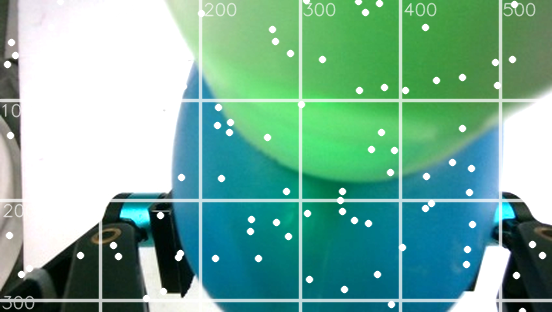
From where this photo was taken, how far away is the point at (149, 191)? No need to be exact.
That's 21 centimeters.
